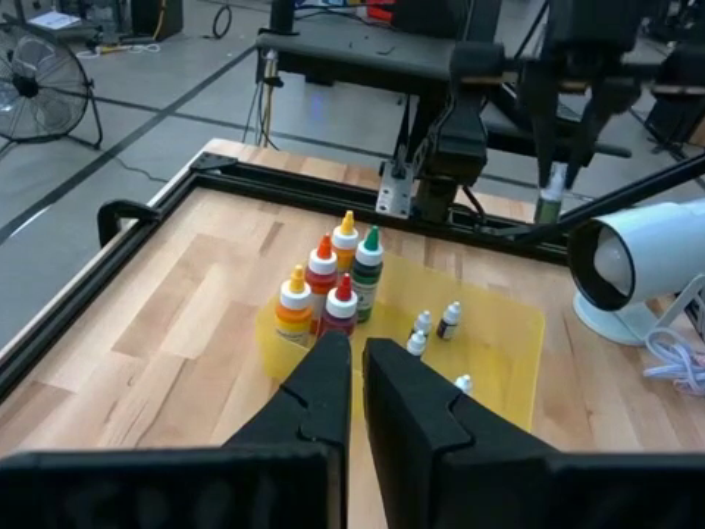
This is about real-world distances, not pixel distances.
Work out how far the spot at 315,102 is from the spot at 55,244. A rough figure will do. about 2160 millimetres
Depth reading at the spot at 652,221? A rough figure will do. about 535 millimetres
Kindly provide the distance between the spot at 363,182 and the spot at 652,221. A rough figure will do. about 420 millimetres
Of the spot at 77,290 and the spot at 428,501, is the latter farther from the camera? no
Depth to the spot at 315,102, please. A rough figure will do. about 3455 millimetres
